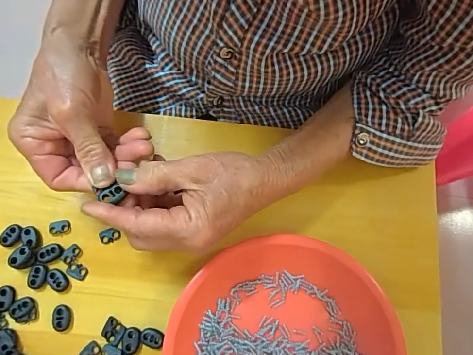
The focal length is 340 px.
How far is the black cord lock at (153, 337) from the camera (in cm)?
29.9
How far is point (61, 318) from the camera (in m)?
0.299
